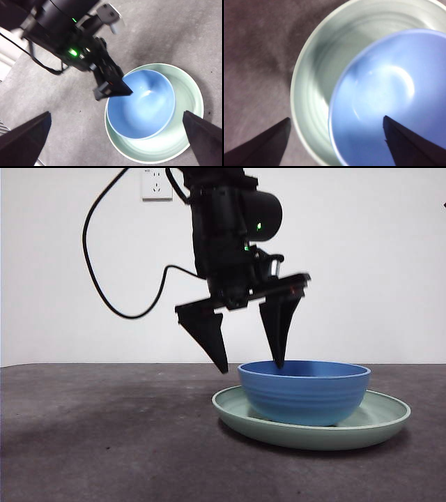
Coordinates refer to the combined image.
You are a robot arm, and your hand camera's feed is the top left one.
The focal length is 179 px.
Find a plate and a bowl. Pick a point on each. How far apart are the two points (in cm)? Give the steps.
Plate: at (176, 135), depth ≈ 32.8 cm
Bowl: at (141, 106), depth ≈ 38.2 cm
Gap in the image plane ≈ 7.1 cm
Depth gap = 38.2 - 32.8 = 5.4 cm
Distance = √(gap in the image plane² + depth gap²) = √(7.1² + 5.4²) = 8.9 cm
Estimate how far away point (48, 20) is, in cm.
23.3
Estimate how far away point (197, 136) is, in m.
0.10
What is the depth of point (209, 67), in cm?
35.6
